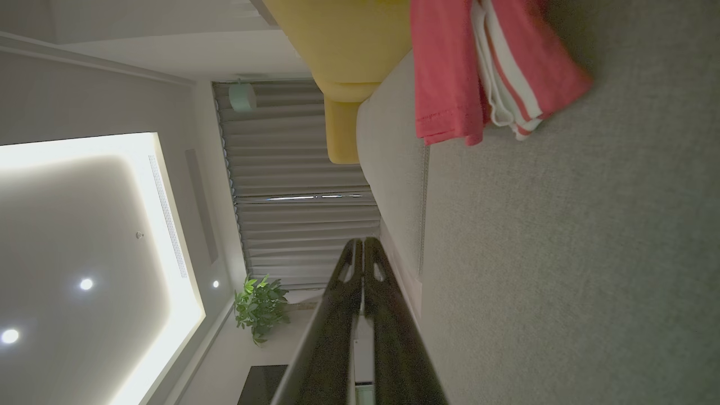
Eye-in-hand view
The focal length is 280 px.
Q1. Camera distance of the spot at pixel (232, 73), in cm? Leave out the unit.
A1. 284.8

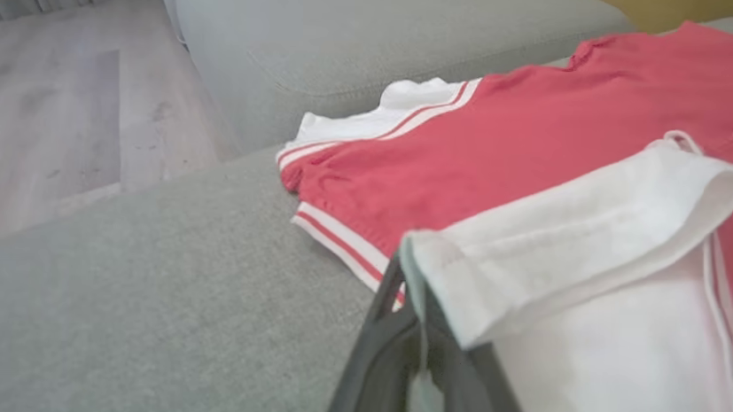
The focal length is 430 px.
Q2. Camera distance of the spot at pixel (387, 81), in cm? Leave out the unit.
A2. 46.6

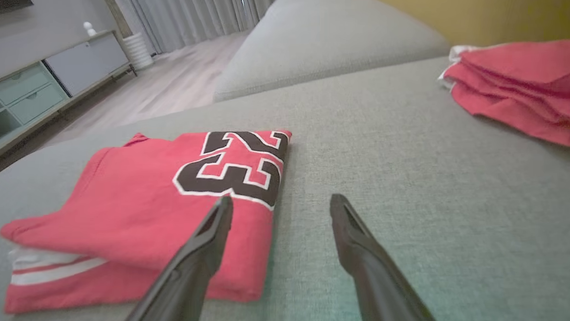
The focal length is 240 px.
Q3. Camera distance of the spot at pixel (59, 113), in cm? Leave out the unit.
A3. 193.5

